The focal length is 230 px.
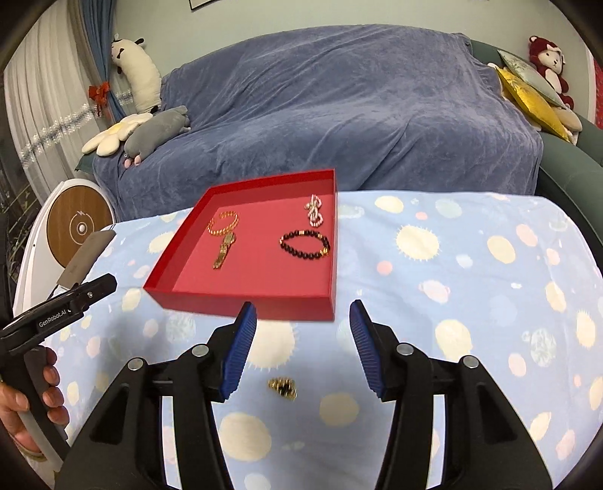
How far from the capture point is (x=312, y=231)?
1.073 ft

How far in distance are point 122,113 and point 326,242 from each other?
1.91 m

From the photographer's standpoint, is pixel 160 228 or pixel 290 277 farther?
pixel 160 228

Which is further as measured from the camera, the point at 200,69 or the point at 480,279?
the point at 200,69

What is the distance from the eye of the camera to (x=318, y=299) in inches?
7.86

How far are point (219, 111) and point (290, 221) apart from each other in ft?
3.61

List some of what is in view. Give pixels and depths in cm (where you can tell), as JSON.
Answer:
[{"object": "gold bangle", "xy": [223, 223]}, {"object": "red tray", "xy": [237, 302]}, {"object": "gold watch", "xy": [224, 250], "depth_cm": 34.0}, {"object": "dark bead bracelet", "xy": [304, 244]}]

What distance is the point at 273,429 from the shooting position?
159 millimetres

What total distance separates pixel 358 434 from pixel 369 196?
1.141ft

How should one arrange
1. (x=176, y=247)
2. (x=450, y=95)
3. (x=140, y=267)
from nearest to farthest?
(x=176, y=247), (x=140, y=267), (x=450, y=95)

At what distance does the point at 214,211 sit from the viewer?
1.403 ft

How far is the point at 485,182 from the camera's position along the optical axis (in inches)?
25.54

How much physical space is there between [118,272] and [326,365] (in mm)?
426

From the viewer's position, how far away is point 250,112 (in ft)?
3.31

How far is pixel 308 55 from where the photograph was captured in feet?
2.93

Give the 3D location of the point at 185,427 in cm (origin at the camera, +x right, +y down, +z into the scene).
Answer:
(-3.1, 4.8, 4.1)

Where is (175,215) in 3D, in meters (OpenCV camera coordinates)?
(-0.276, -0.064, 0.454)

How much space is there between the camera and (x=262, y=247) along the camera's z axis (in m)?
0.33
